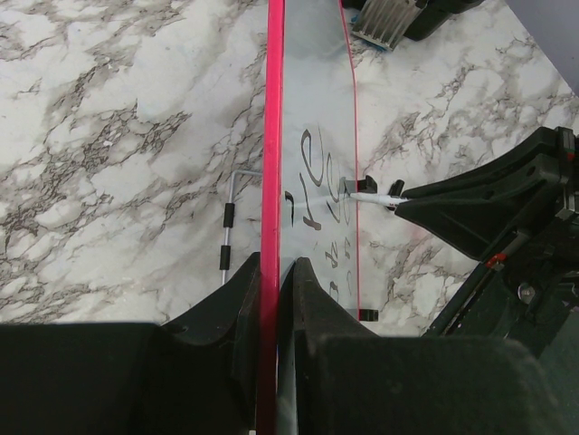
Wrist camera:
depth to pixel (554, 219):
226 mm
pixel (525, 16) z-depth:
593 mm
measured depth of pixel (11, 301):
314 mm
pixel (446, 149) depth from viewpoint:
493 mm
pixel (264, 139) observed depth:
126 mm
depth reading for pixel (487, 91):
537 mm
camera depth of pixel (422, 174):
472 mm
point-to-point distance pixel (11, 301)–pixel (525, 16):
819 mm
